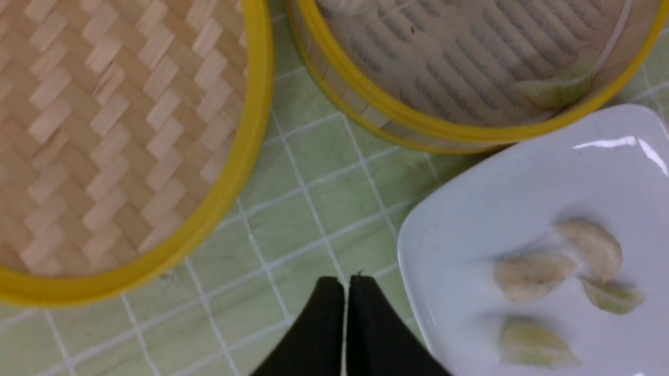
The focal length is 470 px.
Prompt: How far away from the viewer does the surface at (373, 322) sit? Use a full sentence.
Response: The surface at (373, 322) is at a depth of 90 millimeters.

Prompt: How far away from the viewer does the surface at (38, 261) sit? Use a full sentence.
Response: The surface at (38, 261) is at a depth of 288 millimeters.

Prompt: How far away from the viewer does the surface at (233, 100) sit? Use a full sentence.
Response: The surface at (233, 100) is at a depth of 270 millimeters.

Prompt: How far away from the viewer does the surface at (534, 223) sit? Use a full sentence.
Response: The surface at (534, 223) is at a depth of 357 millimeters.

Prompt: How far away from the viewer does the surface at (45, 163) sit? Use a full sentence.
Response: The surface at (45, 163) is at a depth of 308 millimeters.

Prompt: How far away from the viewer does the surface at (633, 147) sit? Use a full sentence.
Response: The surface at (633, 147) is at a depth of 365 millimeters.

